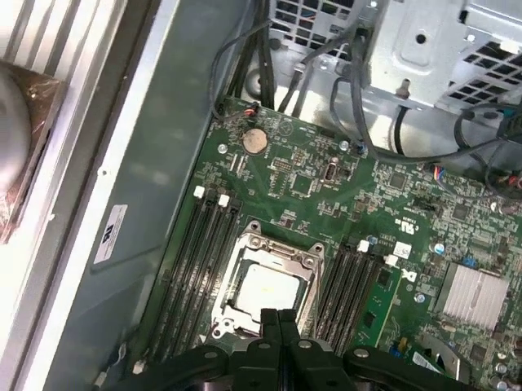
**Question:** i wonder if the finned heat sink is wider than 8 cm
Answer in JSON.
**Answer:** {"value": false}

